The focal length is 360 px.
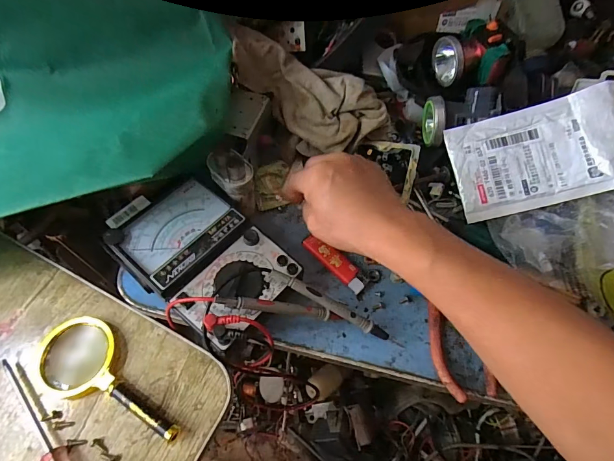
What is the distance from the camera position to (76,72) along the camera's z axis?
0.396 metres

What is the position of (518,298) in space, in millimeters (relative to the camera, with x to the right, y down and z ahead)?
(143, 46, 248)

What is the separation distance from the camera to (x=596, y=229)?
0.372m

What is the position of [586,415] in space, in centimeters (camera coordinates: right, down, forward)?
(16.8, 11.1, 21.9)

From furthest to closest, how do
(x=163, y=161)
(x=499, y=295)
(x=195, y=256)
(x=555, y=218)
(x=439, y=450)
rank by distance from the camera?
1. (x=439, y=450)
2. (x=555, y=218)
3. (x=195, y=256)
4. (x=163, y=161)
5. (x=499, y=295)

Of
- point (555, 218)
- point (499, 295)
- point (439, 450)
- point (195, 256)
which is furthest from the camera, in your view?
point (439, 450)

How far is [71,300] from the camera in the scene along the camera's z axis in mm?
361

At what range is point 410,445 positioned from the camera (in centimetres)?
62.4

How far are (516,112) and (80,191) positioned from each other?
43.9 cm

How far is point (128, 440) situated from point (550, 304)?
33.9cm

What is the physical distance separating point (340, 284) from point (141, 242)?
8.04 inches

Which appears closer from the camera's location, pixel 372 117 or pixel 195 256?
pixel 195 256

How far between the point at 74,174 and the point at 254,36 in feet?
0.852

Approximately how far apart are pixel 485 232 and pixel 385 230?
160 millimetres

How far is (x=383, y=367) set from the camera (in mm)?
347

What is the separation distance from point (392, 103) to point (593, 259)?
29.0cm

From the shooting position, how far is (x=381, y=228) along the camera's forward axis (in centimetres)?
29.9

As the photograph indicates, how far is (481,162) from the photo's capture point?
0.399 metres

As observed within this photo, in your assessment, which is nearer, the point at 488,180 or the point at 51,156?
the point at 51,156

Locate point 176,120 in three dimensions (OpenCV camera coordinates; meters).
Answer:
(-0.123, -0.104, 0.344)

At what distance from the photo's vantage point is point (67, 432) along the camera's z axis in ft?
0.999

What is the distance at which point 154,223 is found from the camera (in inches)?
14.54
